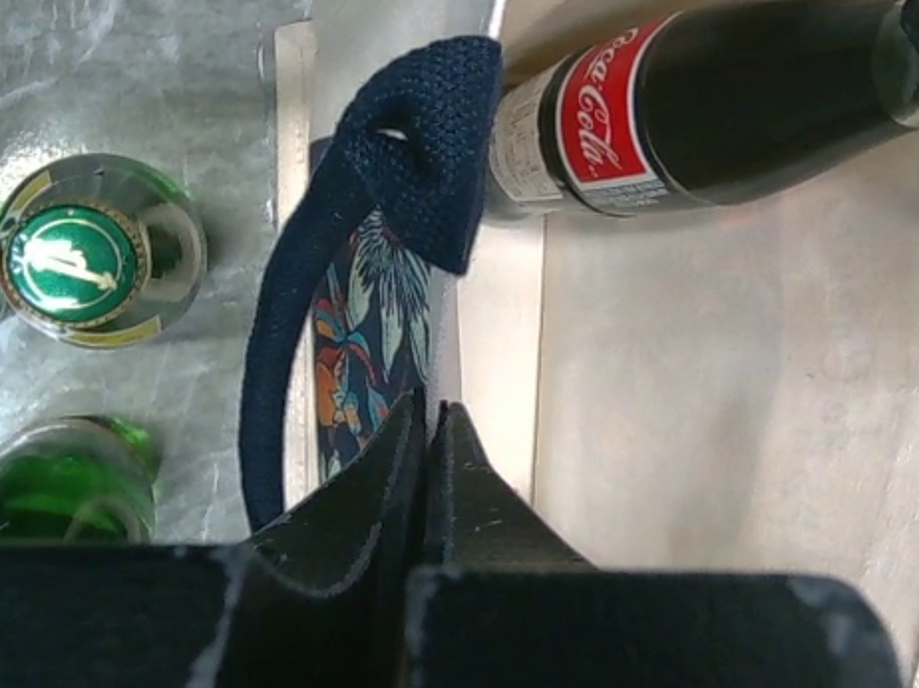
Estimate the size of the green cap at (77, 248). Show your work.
True size ≈ 2.5 cm
Endpoints: (63, 322), (86, 205)
Size in the image = √((86 - 63)² + (322 - 205)²) = 119 px
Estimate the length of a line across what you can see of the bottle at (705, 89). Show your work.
True size ≈ 5.6 cm
Endpoints: (688, 13), (731, 203)
Size in the image = √((731 - 688)² + (203 - 13)²) = 195 px
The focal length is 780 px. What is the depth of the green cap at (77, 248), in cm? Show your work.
Distance = focal length · true size / size in the image = 780 · 2.5 / 119 = 16.4 cm
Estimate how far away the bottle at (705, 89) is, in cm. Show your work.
Distance = focal length · true size / size in the image = 780 · 5.6 / 195 = 22.4 cm
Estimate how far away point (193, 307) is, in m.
0.351
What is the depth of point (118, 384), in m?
0.342
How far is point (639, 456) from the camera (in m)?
0.345
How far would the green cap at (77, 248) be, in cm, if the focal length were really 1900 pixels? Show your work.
Distance = focal length · true size / size in the image = 1900 · 2.5 / 119 = 39.9 cm
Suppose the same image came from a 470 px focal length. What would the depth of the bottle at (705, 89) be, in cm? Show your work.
Distance = focal length · true size / size in the image = 470 · 5.6 / 195 = 13.5 cm
